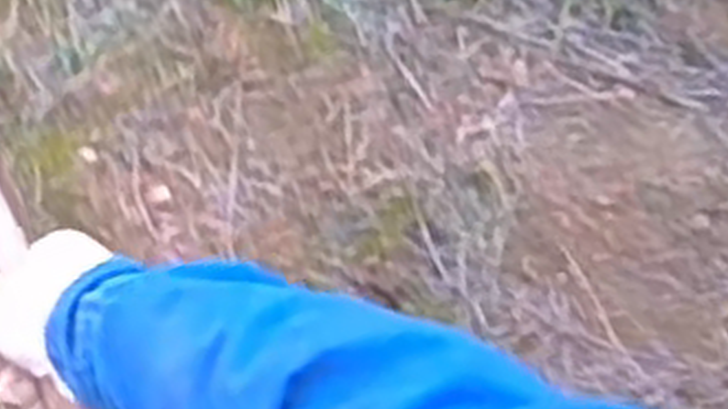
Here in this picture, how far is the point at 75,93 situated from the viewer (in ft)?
2.997

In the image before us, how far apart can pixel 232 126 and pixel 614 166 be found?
24.4cm

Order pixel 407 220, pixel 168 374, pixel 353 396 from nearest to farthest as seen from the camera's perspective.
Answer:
1. pixel 353 396
2. pixel 168 374
3. pixel 407 220

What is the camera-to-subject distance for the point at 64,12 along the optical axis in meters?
0.960

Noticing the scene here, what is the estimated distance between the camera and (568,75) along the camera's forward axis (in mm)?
907

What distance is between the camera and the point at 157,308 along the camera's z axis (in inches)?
23.90

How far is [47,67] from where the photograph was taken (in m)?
0.923

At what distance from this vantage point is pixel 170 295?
61.4cm

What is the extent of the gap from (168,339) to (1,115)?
1.230 ft

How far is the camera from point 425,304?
843mm

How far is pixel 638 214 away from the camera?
84.6cm

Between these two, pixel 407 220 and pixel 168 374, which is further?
pixel 407 220

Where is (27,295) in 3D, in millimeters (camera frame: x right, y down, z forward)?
(-170, 46, 696)

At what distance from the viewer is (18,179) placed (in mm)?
890

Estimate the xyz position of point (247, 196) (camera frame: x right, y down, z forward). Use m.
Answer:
(-0.073, -0.005, 0.859)

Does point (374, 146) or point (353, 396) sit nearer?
point (353, 396)

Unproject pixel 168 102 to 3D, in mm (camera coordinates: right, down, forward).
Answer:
(-128, -67, 900)

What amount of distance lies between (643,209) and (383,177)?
161mm

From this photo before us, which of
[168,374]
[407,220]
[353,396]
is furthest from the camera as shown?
[407,220]

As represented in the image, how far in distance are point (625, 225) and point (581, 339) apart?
77mm

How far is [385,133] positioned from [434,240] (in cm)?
7.7

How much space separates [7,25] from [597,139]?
1.324 feet

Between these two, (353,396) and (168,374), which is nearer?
(353,396)
